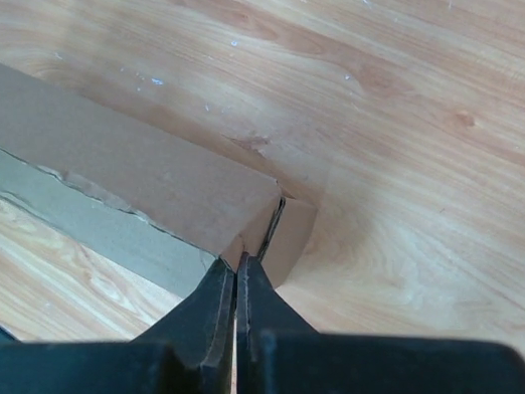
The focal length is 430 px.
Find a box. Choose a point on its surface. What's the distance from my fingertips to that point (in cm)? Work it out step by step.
Where the fingertips would meet: at (216, 269), depth ~ 14.9 cm
Box: at (165, 206), depth ~ 15.4 cm
Ahead = object depth - fingertip depth = 15.4 - 14.9 = 0.5 cm
Right of the fingertips ~ -1.8 cm
Down from the fingertips ~ -2.2 cm
Straight-line distance = sqrt(ahead**2 + right**2 + down**2) = sqrt(0.5**2 + (-1.8)**2 + (-2.2)**2) = 2.9 cm
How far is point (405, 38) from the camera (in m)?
0.22
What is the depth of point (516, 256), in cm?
21.1
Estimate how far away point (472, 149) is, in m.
0.21
